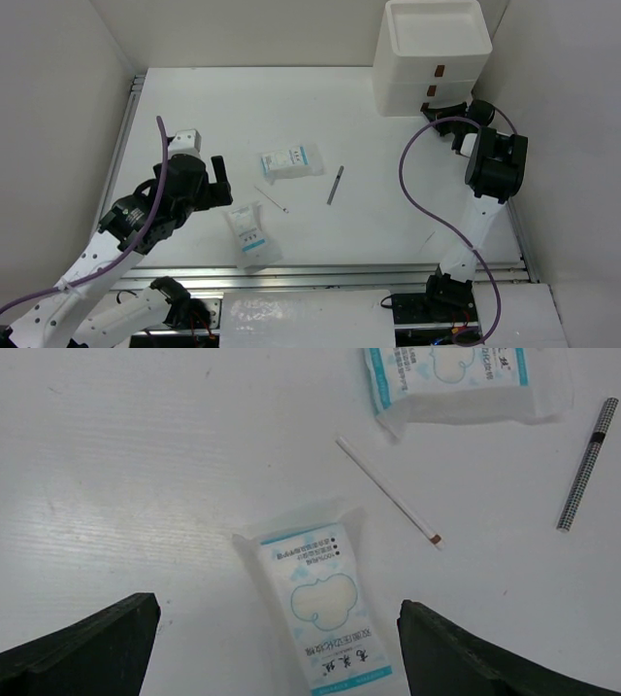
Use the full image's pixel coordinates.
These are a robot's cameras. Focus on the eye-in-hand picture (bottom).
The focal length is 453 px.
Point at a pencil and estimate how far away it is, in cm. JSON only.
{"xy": [589, 464], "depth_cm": 39.6}
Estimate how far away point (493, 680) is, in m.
0.082
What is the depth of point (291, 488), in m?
0.360
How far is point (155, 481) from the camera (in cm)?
34.5
